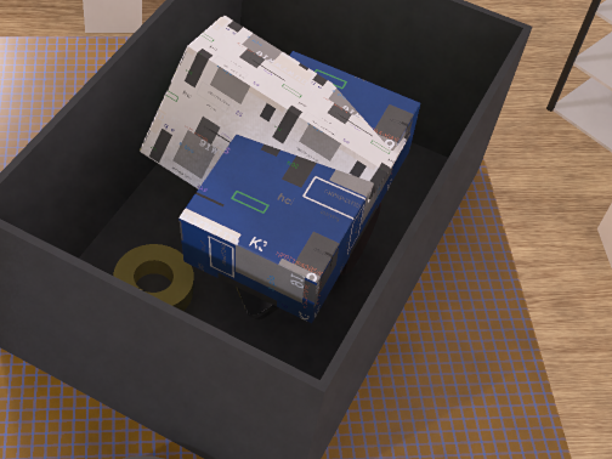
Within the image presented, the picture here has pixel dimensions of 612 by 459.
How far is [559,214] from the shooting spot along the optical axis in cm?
215.5

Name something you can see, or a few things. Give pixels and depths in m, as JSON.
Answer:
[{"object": "box", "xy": [290, 207], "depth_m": 0.661}]

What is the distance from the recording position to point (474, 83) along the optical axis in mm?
868

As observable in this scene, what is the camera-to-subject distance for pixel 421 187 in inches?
36.07

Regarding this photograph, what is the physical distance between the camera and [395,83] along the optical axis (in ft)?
2.979

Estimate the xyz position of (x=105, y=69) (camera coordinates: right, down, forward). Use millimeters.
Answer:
(-147, -117, 728)

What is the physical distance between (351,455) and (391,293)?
0.452 feet

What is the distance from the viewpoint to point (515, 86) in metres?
2.386

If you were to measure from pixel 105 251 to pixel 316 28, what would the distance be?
10.89 inches

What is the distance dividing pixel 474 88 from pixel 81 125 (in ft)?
1.125

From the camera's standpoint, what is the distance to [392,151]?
68.9cm

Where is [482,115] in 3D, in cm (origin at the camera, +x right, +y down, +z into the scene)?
(12.9, -8.3, 74.6)

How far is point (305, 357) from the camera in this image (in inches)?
31.17

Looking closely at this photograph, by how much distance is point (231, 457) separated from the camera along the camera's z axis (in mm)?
708
